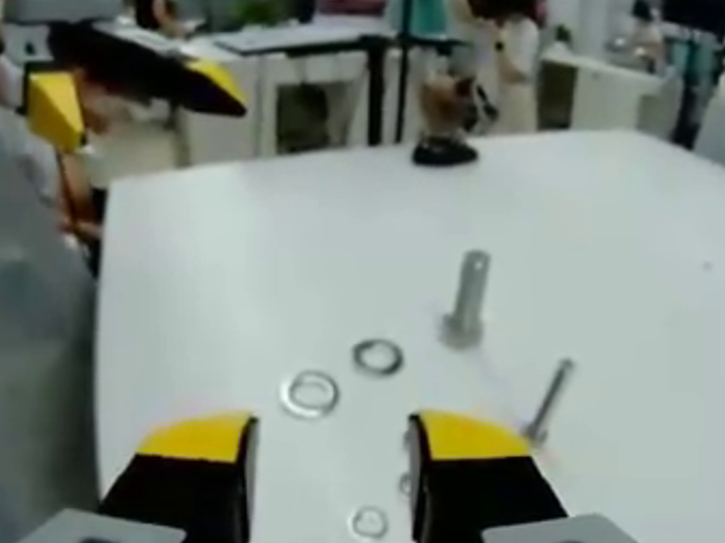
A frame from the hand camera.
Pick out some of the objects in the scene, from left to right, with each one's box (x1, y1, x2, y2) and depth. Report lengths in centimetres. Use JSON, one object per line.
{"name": "metal washer", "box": [279, 370, 340, 420], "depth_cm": 26.3}
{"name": "metal washer", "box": [348, 506, 390, 541], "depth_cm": 18.2}
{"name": "metal washer", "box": [353, 337, 405, 379], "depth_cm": 29.3}
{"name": "metal bolt", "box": [441, 251, 491, 348], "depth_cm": 29.5}
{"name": "white desk", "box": [541, 54, 680, 136], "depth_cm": 245.9}

